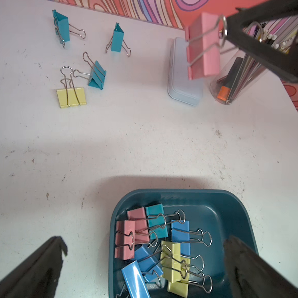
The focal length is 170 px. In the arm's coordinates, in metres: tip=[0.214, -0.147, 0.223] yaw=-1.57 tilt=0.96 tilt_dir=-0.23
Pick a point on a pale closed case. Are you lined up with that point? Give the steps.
Pale closed case: pixel (183, 84)
Where the gripper would land if lowered straight down: (101, 242)
Offset right in the image ≈ 0.168 m
Offset up in the image ≈ 0.332 m
Image right, in the arm's axes = (cos(yaw), sin(yaw)) = (cos(-1.57), sin(-1.57)) = (0.001, -1.000)
Image up, in the arm's axes = (-sin(yaw), cos(yaw)) = (1.000, 0.001)
Move = offset right · image right + offset up · image up = 0.168 · (0.001, -1.000) + 0.332 · (1.000, 0.001) = (0.332, -0.168) m
Target = tip + move = (0.214, -0.147) + (0.332, -0.168) = (0.546, -0.315) m
Distance to move = √(0.332² + (-0.168)²) = 0.372 m
Lined up (within 0.02 m)? 0.372 ≥ 0.02, so no
